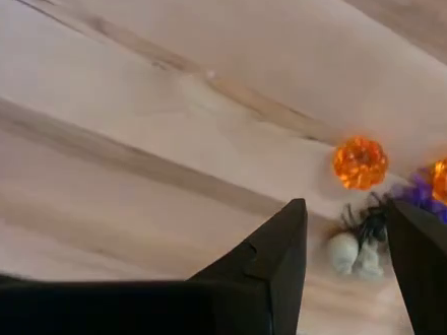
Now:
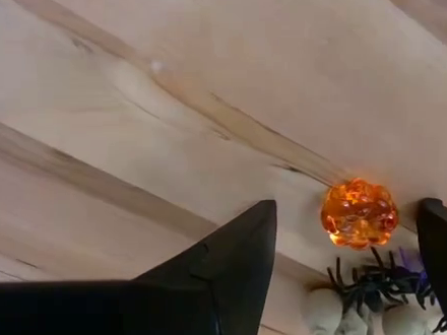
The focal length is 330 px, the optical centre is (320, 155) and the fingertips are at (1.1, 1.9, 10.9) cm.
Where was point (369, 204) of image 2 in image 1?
[367, 156]
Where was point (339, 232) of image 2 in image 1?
[348, 180]
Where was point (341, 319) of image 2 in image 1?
[357, 254]
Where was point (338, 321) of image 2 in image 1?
[355, 256]
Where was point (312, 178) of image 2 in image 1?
[324, 143]
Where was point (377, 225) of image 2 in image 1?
[374, 171]
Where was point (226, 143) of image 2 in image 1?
[263, 126]
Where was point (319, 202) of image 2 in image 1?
[331, 160]
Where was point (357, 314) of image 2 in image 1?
[369, 247]
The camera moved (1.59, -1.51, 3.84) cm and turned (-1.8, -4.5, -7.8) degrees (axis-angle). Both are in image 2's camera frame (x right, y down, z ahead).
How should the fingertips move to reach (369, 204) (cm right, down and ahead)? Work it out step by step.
Match in image 1: (367, 156)
Lens distortion: small
Without the rotation = (367, 156) rotated by (1.8, 4.5, 7.8) degrees = (394, 154)
Shift in y = 154 - 204 = -50 px
Pixels from centre = 154 - 155 = -1 px
Depth = (focal length × move down - pixels from centre × move ahead) / shift = (330 × (-1.51) - (-1) × 3.84) / (-50) = (-498.3 - (-3.84)) / (-50) = -494.46 / (-50) = 9.9 cm
Right of the camera = (x - centre x) × depth / focal length = (369 - 320) × 9.9 / 330 = 1.5 cm
Down from the camera = (y - centre y) × depth / focal length = (204 - 155) × 9.9 / 330 = 1.5 cm
From the fingertips = (right, down, depth) - fingertips = (1.5, 1.5, 9.9) - (1.1, 1.9, 10.9) = (0.4, -0.4, -1.0) cm
Would the fingertips close on that exact spot? yes
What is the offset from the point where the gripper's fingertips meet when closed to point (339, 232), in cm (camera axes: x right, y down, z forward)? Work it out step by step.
Match in image 1: (348, 180)
Lens distortion: small
Without the rotation = (348, 180) rotated by (1.8, 4.5, 7.8) degrees = (371, 175)
Shift in y = 175 - 232 = -57 px
Pixels from centre = 175 - 155 = 20 px
Depth = (focal length × move down - pixels from centre × move ahead) / shift = (330 × (-1.51) - 20 × 3.84) / (-57) = (-498.3 - 76.8) / (-57) = -575.1 / (-57) = 10.1 cm
Right of the camera = (x - centre x) × depth / focal length = (339 - 320) × 10.1 / 330 = 0.6 cm
Down from the camera = (y - centre y) × depth / focal length = (232 - 155) × 10.1 / 330 = 2.4 cm
From the fingertips = (right, down, depth) - fingertips = (0.6, 2.4, 10.1) - (1.1, 1.9, 10.9) = (-0.5, 0.5, -0.8) cm
Would the fingertips close on that exact spot? yes
